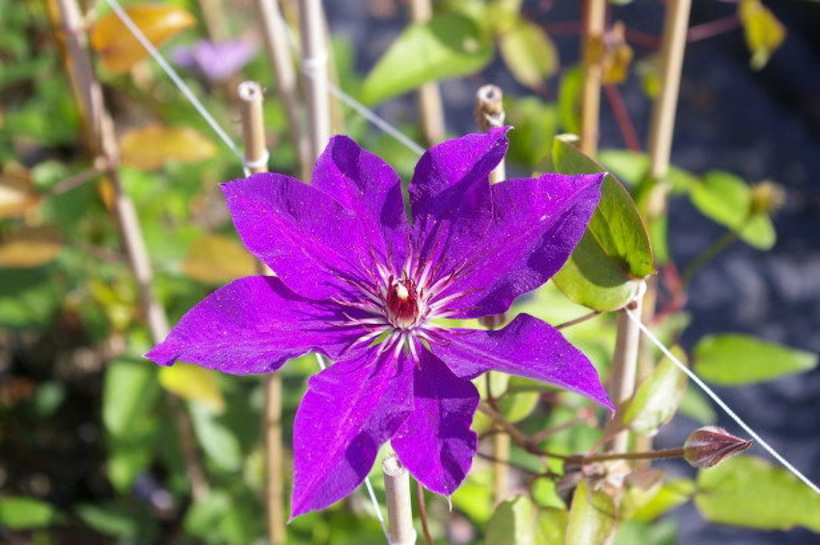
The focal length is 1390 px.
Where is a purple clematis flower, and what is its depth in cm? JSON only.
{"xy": [392, 305], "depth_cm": 41.6}
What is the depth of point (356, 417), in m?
0.39
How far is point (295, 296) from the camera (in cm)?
41.3
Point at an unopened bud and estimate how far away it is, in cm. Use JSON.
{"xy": [712, 447], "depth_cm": 39.7}
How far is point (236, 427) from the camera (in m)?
0.74
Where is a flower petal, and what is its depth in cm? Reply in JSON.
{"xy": [252, 329], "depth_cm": 39.6}
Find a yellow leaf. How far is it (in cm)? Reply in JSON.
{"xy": [163, 147], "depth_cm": 60.4}
